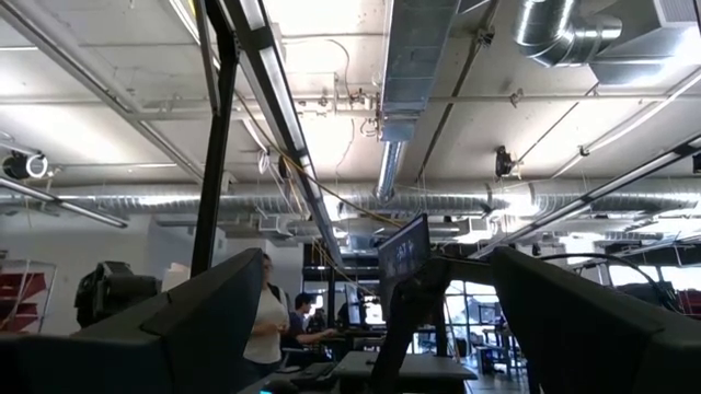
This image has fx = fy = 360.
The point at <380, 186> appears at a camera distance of 147.7 inches.
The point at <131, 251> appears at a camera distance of 188.2 inches.
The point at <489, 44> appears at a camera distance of 84.5 inches.
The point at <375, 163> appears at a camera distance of 144.7 inches.
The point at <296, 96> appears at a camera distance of 105.6 inches.
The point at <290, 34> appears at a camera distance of 86.1 inches.
